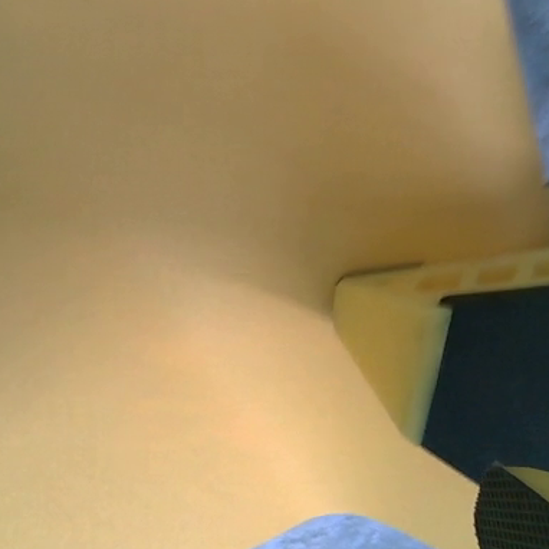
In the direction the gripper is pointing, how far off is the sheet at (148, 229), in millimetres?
62 mm.
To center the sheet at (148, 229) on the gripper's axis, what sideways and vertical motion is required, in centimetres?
1.8 cm to the left, then 2.5 cm up.
